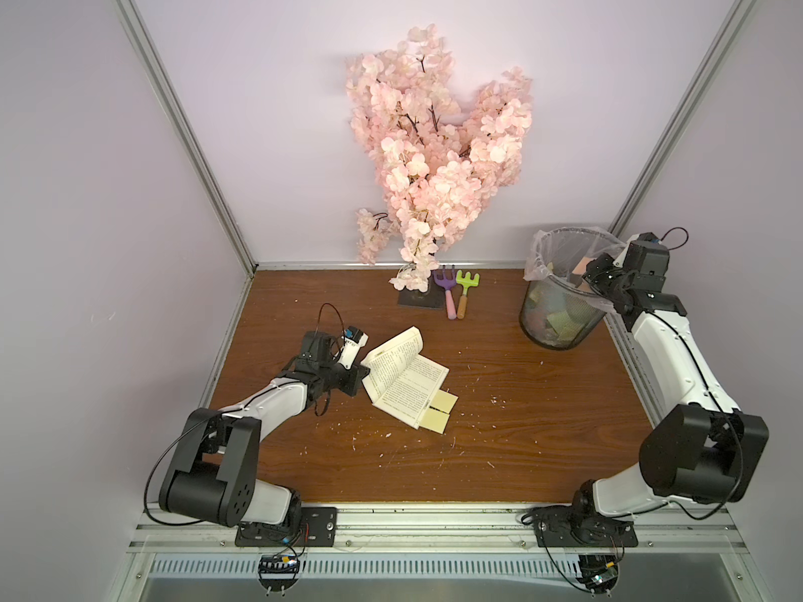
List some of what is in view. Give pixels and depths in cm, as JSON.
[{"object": "green rake wooden handle", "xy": [466, 281], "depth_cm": 119.6}, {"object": "purple fork pink handle", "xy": [445, 282], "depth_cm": 118.4}, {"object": "pink cherry blossom tree", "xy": [428, 172], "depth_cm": 67.4}]
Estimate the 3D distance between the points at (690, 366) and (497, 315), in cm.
63.0
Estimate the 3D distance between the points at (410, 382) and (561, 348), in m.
0.432
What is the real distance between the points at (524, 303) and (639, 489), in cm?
58.8
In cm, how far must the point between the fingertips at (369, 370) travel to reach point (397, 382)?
8.8
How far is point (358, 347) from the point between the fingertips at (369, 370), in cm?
10.6
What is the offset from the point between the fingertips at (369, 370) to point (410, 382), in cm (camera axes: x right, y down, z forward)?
10.6, 3.6, 3.7
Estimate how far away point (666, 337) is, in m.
0.528
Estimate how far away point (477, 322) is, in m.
1.093
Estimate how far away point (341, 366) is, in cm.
81.9
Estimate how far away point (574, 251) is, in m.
0.978
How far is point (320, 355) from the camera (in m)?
0.749
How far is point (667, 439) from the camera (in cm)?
44.7
